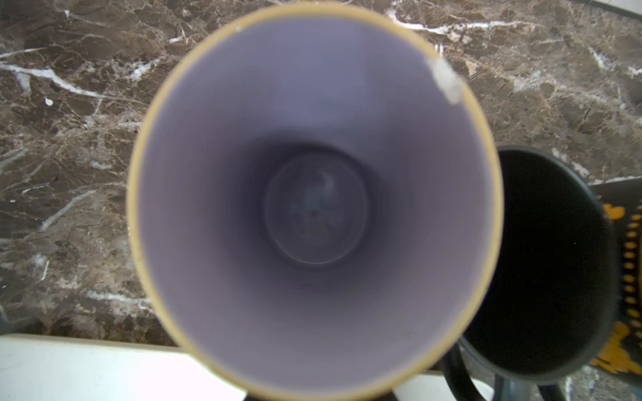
Input: From this vantage point, how far off is the point at x=130, y=262? Answer in a sentence.
Output: The camera is separated from the point at x=130, y=262 by 16.5 centimetres.
Input: Does the camera see the point at x=70, y=187 from a shorter distance than the point at x=502, y=360?
Output: No
Input: From this vantage point, how far off is the point at x=567, y=223? Answer in a sentence.
Output: The camera sees the point at x=567, y=223 at a depth of 10.9 centimetres.
Input: Judging from the image, how far is the point at x=567, y=223 from the point at x=70, y=187? Answer in a sentence.
Output: The point at x=70, y=187 lies at a distance from the point at x=567, y=223 of about 31.3 centimetres.
Input: Of the point at x=77, y=98 and the point at x=479, y=29, which has the smaller depth? Answer in a sentence.
Output: Comparing the point at x=77, y=98 and the point at x=479, y=29, the smaller distance from the camera belongs to the point at x=77, y=98.
Input: Estimate depth: the point at x=60, y=109. Answer in a sentence.
Output: The estimated depth of the point at x=60, y=109 from the camera is 17.3 centimetres.
